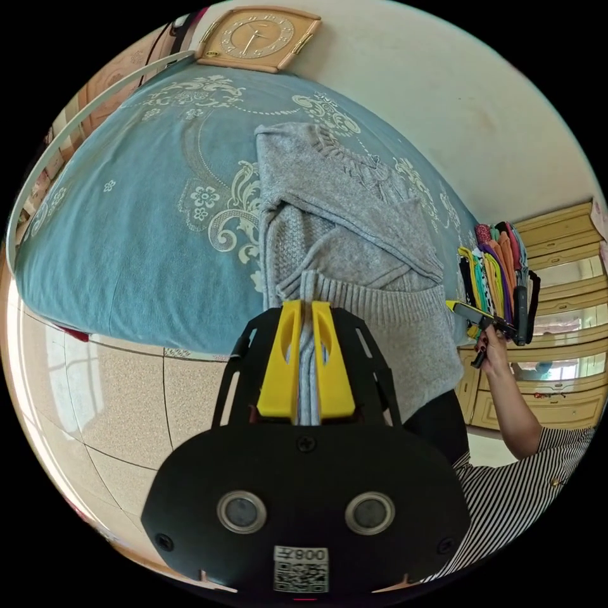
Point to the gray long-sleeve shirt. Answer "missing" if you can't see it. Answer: (341, 215)
